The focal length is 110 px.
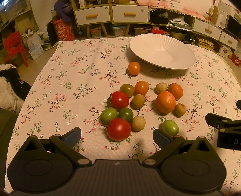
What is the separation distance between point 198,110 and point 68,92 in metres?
0.316

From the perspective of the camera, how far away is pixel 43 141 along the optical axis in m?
0.084

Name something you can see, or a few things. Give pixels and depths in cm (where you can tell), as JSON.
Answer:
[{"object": "white ribbed plate", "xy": [162, 51], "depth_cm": 33.1}, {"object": "red chair", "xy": [14, 45]}]

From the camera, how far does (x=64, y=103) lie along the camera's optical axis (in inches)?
9.59

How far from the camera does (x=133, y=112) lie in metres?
0.223

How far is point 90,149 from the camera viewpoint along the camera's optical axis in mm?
185

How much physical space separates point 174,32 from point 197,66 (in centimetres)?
104.0

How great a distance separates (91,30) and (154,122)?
1279 mm

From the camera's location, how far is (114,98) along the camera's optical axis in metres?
0.210

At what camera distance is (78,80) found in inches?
11.11

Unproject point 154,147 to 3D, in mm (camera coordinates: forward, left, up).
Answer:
(181, -66, -78)

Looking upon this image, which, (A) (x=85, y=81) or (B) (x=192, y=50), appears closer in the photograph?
(A) (x=85, y=81)

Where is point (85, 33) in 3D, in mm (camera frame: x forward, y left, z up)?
(1120, 384, 844)

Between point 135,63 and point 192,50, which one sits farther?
point 192,50

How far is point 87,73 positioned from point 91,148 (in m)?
0.200

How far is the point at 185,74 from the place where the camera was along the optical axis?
27.7cm

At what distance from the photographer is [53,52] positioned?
1081 mm

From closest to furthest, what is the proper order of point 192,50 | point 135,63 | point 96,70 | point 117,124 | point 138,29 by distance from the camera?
point 117,124, point 135,63, point 96,70, point 192,50, point 138,29
